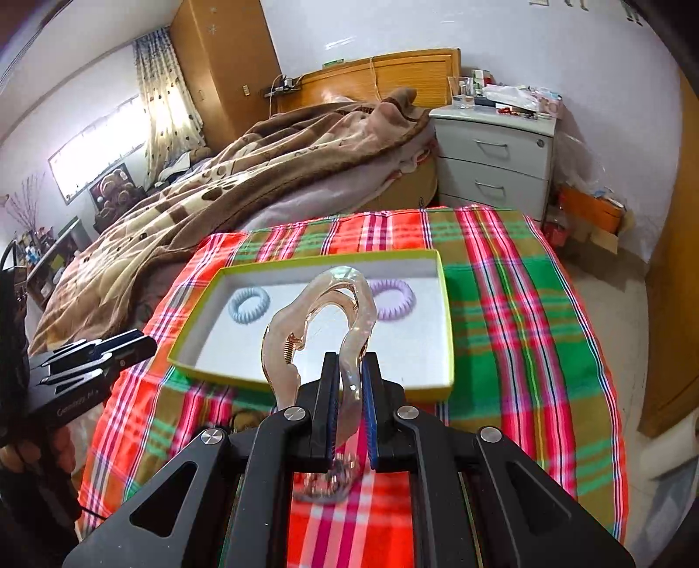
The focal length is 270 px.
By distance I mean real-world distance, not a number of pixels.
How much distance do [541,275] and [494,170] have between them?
0.614 meters

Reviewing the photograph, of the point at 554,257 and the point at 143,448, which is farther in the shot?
the point at 554,257

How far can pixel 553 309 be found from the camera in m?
0.215

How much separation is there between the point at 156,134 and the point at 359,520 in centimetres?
278.8

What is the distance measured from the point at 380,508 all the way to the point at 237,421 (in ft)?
0.478

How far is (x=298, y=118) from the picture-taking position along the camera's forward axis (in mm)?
1198

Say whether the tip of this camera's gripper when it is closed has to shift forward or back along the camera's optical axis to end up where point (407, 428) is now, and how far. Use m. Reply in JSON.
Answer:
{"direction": "back", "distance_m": 0.063}

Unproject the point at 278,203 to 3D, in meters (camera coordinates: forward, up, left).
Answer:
(0.590, 0.209, 0.161)

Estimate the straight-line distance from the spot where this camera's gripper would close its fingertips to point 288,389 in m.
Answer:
0.033

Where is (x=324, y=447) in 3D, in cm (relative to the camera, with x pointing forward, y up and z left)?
(6.3, -4.1, 0.6)

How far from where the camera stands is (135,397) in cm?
24.4

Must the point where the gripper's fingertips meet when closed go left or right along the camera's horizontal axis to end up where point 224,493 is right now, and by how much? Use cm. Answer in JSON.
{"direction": "left", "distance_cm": 3.2}

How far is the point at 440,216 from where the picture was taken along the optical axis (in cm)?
36.4

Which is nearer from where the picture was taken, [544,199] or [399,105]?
[544,199]

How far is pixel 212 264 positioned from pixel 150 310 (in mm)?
255

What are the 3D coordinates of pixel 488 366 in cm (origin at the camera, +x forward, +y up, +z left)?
(20.0, -6.2, -11.9)

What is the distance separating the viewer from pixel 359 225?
1.249ft

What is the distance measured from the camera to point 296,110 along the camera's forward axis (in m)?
1.191

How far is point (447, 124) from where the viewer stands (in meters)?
0.686

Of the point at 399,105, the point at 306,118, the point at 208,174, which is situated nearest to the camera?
the point at 399,105

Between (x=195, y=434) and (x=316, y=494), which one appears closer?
(x=316, y=494)

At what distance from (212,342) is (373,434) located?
27.7 cm

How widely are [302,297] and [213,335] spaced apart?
218 mm

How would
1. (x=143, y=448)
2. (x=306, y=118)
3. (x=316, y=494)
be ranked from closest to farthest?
(x=316, y=494), (x=143, y=448), (x=306, y=118)

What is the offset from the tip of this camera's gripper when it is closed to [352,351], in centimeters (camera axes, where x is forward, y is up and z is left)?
(-1.0, 1.0, -0.1)

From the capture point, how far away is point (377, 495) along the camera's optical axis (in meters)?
0.152

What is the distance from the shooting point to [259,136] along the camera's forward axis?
1.214m
